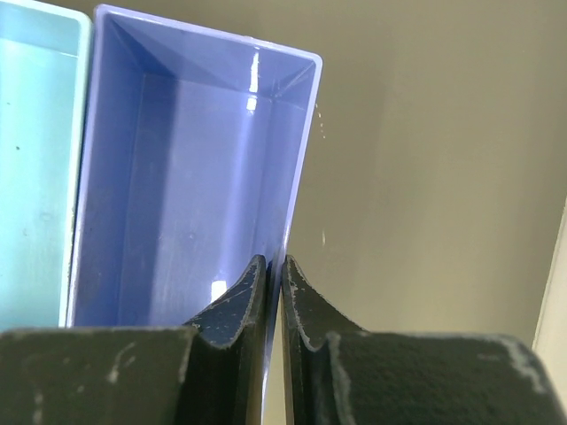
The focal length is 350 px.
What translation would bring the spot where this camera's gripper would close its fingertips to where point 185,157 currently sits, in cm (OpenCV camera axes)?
(-5.4, -5.4, 5.4)

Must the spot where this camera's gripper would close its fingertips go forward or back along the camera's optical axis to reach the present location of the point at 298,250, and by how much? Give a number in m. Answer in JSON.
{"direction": "forward", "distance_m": 0.087}

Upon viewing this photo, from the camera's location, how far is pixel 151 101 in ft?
0.636

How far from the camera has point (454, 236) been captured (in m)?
0.257

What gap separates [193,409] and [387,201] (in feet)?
0.739

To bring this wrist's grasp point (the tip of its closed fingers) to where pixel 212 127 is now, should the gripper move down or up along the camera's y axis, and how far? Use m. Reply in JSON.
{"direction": "up", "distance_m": 0.071}

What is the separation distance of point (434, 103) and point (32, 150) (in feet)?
0.830

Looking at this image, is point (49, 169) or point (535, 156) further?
point (535, 156)

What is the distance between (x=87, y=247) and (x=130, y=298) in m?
0.070

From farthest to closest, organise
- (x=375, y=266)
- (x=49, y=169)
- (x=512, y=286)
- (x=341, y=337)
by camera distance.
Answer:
(x=512, y=286) > (x=375, y=266) > (x=49, y=169) > (x=341, y=337)

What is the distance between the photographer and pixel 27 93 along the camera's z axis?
18.7 cm

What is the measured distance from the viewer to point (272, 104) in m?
0.201

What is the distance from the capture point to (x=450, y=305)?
264 millimetres

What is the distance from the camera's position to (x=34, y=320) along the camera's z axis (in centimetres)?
20.2

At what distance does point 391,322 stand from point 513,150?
6.18 inches

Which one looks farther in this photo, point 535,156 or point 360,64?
point 535,156

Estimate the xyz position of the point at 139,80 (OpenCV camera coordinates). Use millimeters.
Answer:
(-77, -73, 185)

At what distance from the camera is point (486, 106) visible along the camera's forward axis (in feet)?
0.809

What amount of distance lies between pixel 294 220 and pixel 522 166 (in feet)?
0.588

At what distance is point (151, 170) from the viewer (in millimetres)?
200

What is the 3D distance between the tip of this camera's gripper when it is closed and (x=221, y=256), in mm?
76

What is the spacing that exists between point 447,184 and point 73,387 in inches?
10.29

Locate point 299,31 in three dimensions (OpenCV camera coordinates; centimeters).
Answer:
(1.0, -11.5, 21.6)

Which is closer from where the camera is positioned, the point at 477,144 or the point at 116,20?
the point at 116,20

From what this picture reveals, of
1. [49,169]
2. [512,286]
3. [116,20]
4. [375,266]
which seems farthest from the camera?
[512,286]

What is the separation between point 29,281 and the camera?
0.195m

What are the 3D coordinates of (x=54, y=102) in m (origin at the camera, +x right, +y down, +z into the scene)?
(-0.127, -0.063, 0.190)
